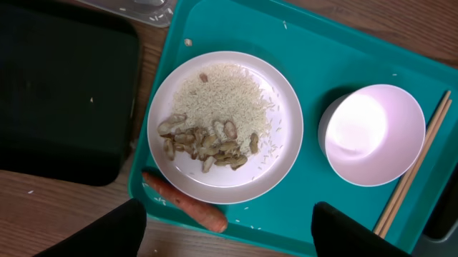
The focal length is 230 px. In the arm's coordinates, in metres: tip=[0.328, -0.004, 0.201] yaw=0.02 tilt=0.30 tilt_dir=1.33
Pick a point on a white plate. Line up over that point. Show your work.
White plate: at (223, 186)
Where the gripper would land: (216, 131)
Offset right in the image ≈ 0.010 m
Offset up in the image ≈ -0.077 m
Image right, in the arm's axes = (cos(yaw), sin(yaw)) = (cos(0.02), sin(0.02)) = (1.000, 0.020)
Image up, in the arm's axes = (-sin(yaw), cos(yaw)) = (-0.020, 1.000)
Move = offset right × image right + offset up × image up = 0.010 × (1.000, 0.020) + (-0.077) × (-0.020, 1.000) = (0.012, -0.077) m
Target = tip + move = (0.328, -0.004) + (0.012, -0.077) = (0.340, -0.081) m
Length of the move = √(0.012² + (-0.077)²) = 0.078 m
Lined up already (within 0.02 m)? 0.078 ≥ 0.02, so no
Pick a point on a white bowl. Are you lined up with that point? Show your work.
White bowl: at (373, 126)
Where the gripper would land: (216, 131)
Offset right in the image ≈ 0.205 m
Offset up in the image ≈ 0.006 m
Image right, in the arm's axes = (cos(yaw), sin(yaw)) = (cos(0.02), sin(0.02)) = (1.000, 0.020)
Image up, in the arm's axes = (-sin(yaw), cos(yaw)) = (-0.020, 1.000)
Move = offset right × image right + offset up × image up = 0.205 × (1.000, 0.020) + 0.006 × (-0.020, 1.000) = (0.205, 0.010) m
Target = tip + move = (0.328, -0.004) + (0.205, 0.010) = (0.533, 0.006) m
Length of the move = √(0.205² + 0.010²) = 0.205 m
Lined up (within 0.02 m)? 0.205 ≥ 0.02, so no
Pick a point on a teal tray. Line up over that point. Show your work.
Teal tray: at (331, 60)
Where the gripper would land: (216, 131)
Offset right in the image ≈ 0.146 m
Offset up in the image ≈ 0.089 m
Image right, in the arm's axes = (cos(yaw), sin(yaw)) = (cos(0.02), sin(0.02)) = (1.000, 0.020)
Image up, in the arm's axes = (-sin(yaw), cos(yaw)) = (-0.020, 1.000)
Move = offset right × image right + offset up × image up = 0.146 × (1.000, 0.020) + 0.089 × (-0.020, 1.000) = (0.144, 0.092) m
Target = tip + move = (0.328, -0.004) + (0.144, 0.092) = (0.472, 0.088) m
Length of the move = √(0.144² + 0.092²) = 0.171 m
Lined up already (within 0.02 m)? 0.171 ≥ 0.02, so no
